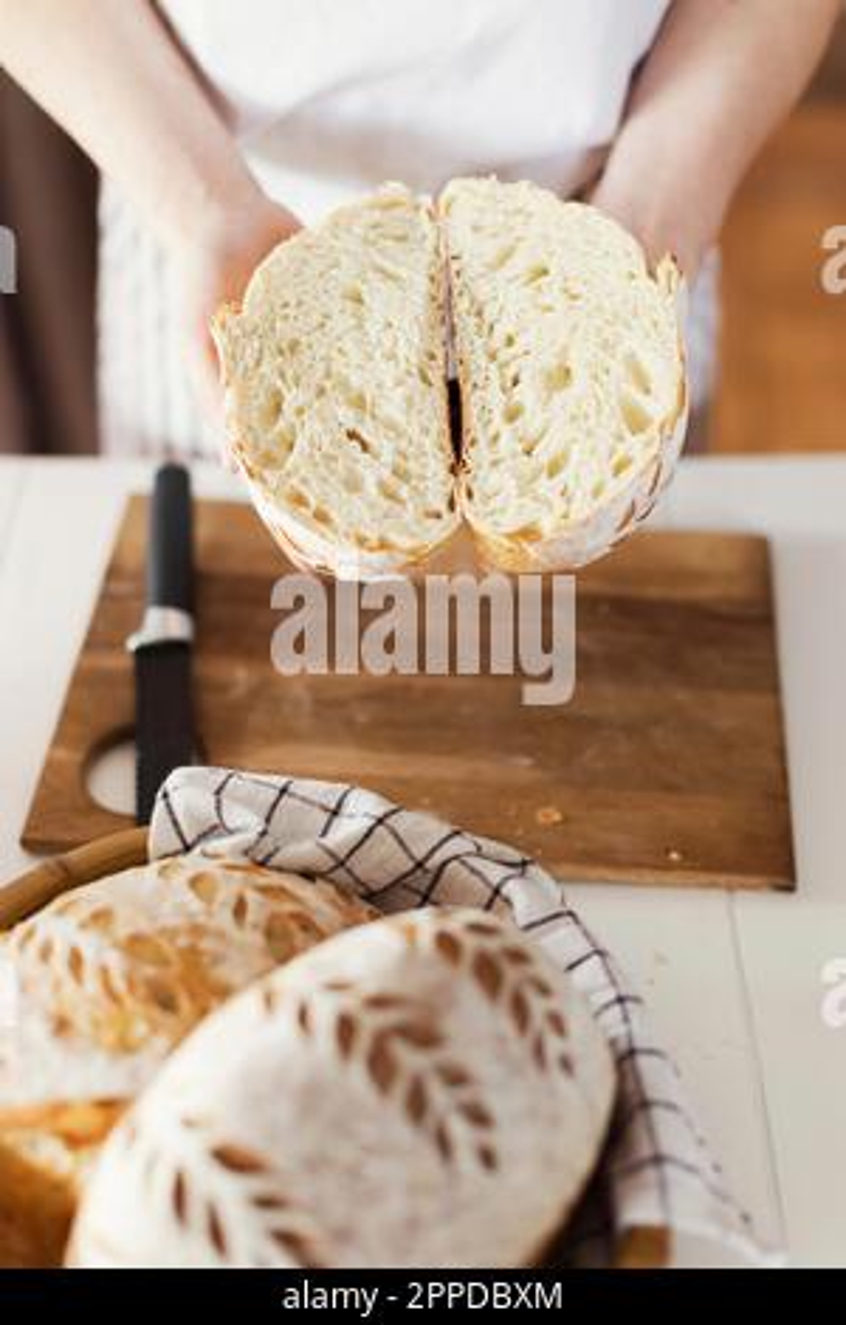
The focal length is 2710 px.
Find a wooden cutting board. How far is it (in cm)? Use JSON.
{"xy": [475, 740], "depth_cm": 136.6}
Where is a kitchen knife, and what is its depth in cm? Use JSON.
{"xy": [164, 641], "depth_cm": 139.4}
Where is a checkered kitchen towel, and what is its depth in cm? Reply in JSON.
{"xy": [483, 880], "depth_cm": 114.5}
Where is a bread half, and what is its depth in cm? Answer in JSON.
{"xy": [559, 373], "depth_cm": 136.0}
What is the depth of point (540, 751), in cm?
136.1
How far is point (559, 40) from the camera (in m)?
1.48
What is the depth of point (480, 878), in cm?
114.7
